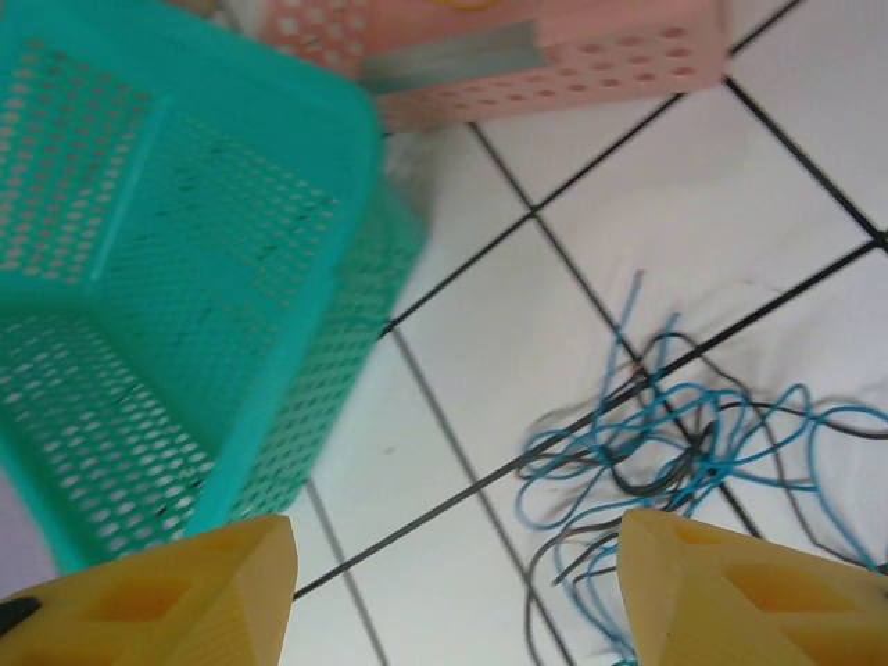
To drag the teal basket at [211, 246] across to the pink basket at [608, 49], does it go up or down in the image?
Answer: up
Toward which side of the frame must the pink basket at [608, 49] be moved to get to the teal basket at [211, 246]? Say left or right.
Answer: left
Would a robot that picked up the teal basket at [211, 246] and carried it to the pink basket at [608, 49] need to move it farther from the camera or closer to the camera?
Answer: closer
